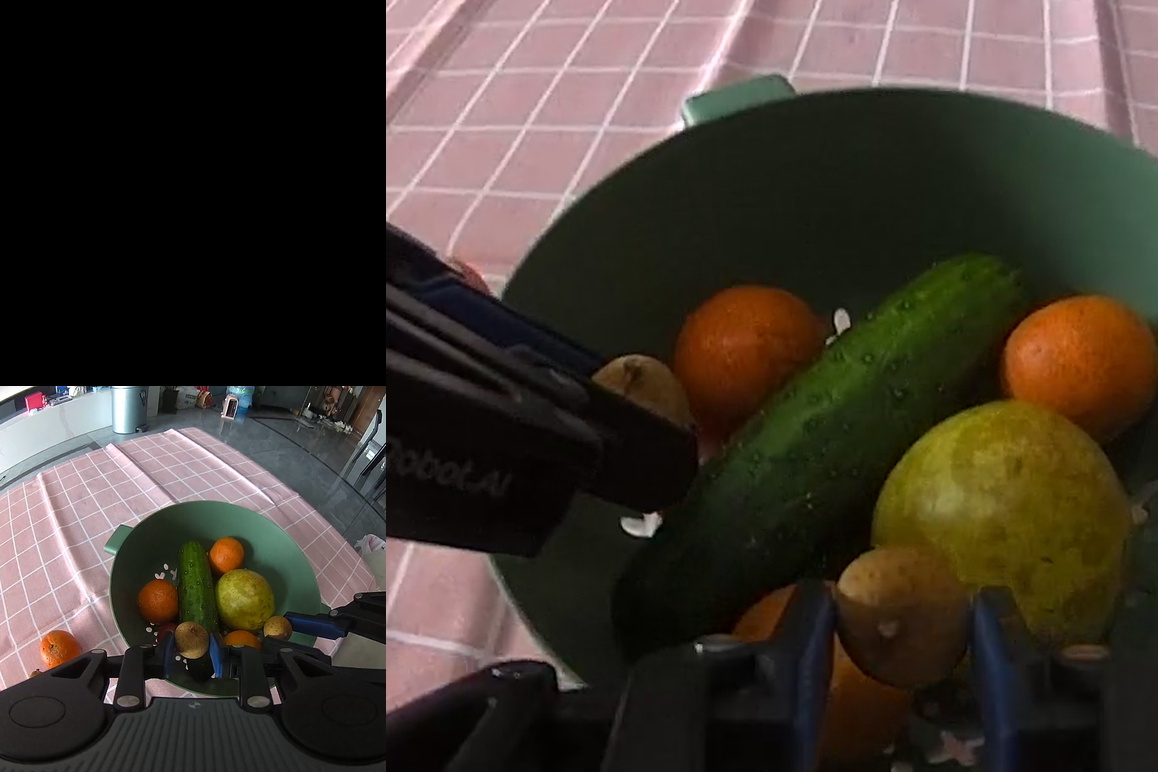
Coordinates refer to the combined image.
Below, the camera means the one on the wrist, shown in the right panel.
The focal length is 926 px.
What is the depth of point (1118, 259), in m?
0.260
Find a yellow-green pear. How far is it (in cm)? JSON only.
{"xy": [1004, 515], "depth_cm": 19.8}
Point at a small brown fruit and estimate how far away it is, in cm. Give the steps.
Position in the image: (900, 616)
Edges: (893, 689), (907, 545)
Size in pixels = sqrt((907 - 893)^2 + (689 - 545)^2) = 145 px
True size: about 2.2 cm
Distance = focal length * true size / size in pixels = 926 * 2.2 / 145 = 14.0 cm
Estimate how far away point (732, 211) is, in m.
0.261
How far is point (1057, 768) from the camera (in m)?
0.091
